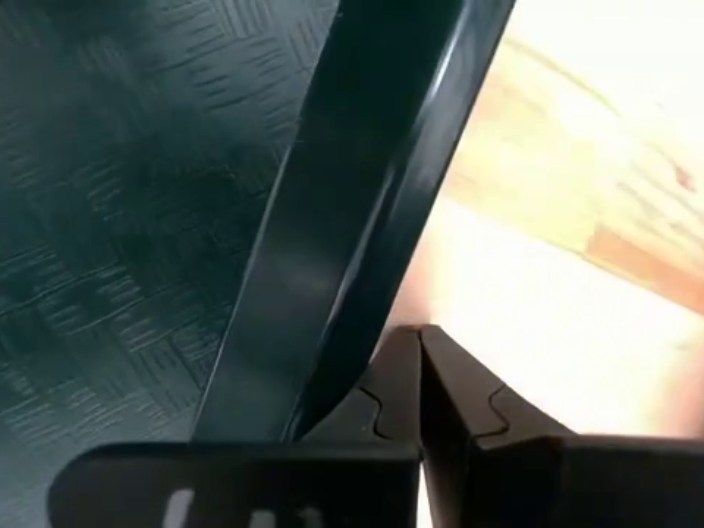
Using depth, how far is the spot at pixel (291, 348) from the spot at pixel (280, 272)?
1.4 cm.
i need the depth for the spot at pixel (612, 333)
13.5 cm.
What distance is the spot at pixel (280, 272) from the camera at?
8.5 cm.
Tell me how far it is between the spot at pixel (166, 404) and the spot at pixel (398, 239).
6.3 cm.
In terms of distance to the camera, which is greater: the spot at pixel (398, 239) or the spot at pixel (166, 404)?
The spot at pixel (166, 404).
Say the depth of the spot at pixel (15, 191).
8.7 cm.
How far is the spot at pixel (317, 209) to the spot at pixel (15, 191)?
5.5 cm.
